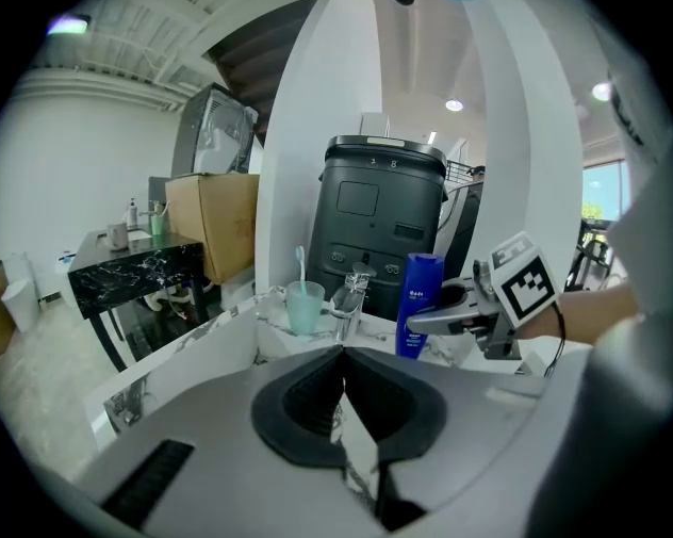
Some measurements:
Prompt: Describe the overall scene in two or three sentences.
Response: A gripper's dark jaws point toward a white marble-patterned counter with a faucet, a mint-coloured cup holding a toothbrush, and a blue bottle. A second gripper device, held by a person's arm at the right, is at the blue bottle. Behind them are a large black bin-like container, white walls, and a dark marble-patterned table beside a cardboard box.

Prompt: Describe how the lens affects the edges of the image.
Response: Fisheye distortion with dark, rounded corners

Prompt: Estimate the distance between the camera and the point at (383, 225). Give it in centimetres. A rough figure will do.
Response: Around 59 cm

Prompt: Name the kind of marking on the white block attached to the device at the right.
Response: Black-and-white square fiducial markers

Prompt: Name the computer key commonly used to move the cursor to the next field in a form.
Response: The Tab key

Prompt: What is the direct line distance between the cardboard box at (213, 221) and the toothbrush at (300, 259)? Give it in centimetres. A rough figure will do.
Response: Around 47 cm

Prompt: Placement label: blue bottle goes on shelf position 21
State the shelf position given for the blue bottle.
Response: The blue bottle goes on shelf position 21.

Prompt: I want the one farther from the camera, the cardboard box at (213, 221) or the faucet at (351, 299).
Response: The cardboard box

